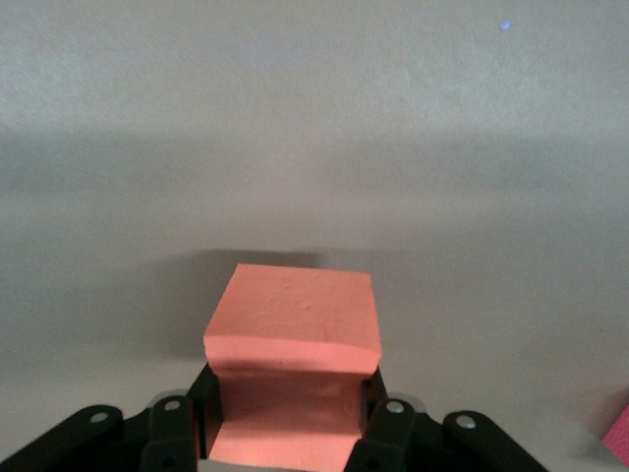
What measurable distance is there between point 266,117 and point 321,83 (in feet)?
0.11

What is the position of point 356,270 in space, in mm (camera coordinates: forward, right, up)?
(233, 24, -19)

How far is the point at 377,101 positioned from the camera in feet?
0.67

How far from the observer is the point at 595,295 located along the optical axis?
25.5 cm

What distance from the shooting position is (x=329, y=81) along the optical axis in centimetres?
20.0

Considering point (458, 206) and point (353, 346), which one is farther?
point (458, 206)

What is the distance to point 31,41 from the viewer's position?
0.597ft

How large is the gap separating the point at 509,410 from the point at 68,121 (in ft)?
1.11

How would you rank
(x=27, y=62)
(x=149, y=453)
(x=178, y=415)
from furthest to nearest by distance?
(x=27, y=62) → (x=178, y=415) → (x=149, y=453)

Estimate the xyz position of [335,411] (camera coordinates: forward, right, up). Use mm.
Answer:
(134, 6, -60)

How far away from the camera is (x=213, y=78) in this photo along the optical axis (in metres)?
0.19

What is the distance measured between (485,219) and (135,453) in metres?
0.21

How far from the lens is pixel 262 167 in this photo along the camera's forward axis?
210 mm

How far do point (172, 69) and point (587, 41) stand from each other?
0.22 metres

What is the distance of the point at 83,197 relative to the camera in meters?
0.21

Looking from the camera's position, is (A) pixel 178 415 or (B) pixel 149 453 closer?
(B) pixel 149 453

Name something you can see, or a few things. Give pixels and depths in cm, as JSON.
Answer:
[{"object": "orange block", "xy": [293, 367], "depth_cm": 12.8}]

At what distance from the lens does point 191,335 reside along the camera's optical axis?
236 mm
